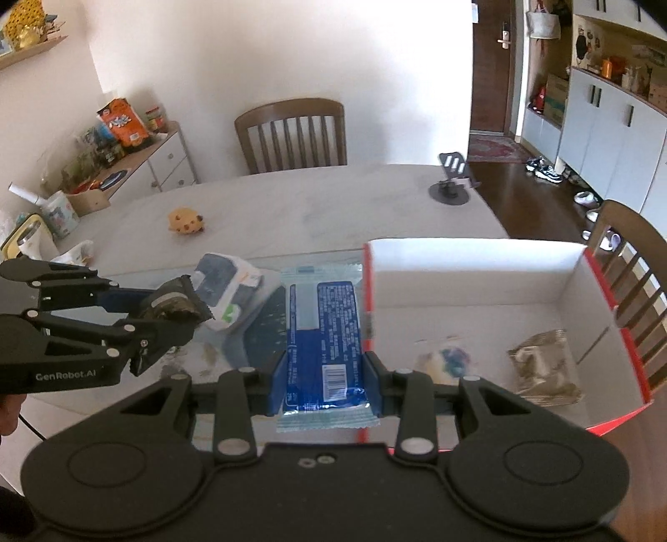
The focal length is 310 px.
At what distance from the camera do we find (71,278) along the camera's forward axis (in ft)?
0.53

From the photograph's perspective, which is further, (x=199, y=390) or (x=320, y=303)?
(x=320, y=303)

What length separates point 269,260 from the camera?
488 mm

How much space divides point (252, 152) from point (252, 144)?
3.9cm

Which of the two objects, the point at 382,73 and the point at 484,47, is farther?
the point at 484,47

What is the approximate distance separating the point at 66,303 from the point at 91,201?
33.62 inches

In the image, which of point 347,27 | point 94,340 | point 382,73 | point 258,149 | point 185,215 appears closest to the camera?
point 94,340

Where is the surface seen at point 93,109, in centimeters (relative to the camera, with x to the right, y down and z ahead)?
(-104.2, -78.5, 93.0)

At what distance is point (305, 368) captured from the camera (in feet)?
0.45

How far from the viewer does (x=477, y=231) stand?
1.575ft

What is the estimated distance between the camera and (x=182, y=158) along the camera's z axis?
122.6cm

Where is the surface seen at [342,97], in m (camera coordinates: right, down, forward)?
(0.065, -0.765, 1.107)

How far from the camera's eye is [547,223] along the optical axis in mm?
1603

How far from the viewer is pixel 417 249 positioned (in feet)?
1.06

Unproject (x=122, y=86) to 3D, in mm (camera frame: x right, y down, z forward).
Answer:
(-924, -900, 968)

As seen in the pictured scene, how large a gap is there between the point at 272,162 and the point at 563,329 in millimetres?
1274

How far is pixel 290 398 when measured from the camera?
131 mm

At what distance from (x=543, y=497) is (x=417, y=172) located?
67.5 cm

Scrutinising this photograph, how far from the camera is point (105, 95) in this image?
3.207 ft

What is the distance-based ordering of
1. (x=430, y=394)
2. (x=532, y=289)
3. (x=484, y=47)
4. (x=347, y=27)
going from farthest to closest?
(x=484, y=47)
(x=347, y=27)
(x=532, y=289)
(x=430, y=394)

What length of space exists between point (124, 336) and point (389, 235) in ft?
1.41

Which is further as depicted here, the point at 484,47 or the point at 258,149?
the point at 484,47

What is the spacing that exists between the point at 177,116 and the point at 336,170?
38.17 inches
